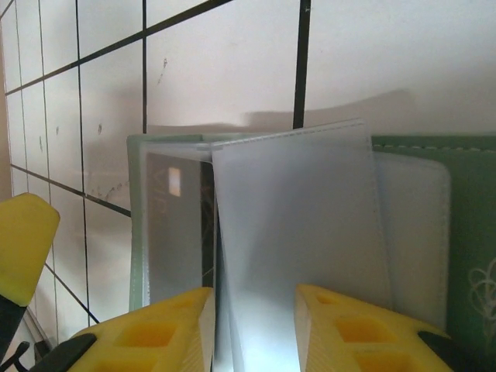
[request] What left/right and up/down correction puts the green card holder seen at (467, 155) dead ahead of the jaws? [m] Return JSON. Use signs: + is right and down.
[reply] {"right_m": 0.047, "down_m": -0.049}
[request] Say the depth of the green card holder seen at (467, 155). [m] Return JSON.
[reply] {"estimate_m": 0.067}
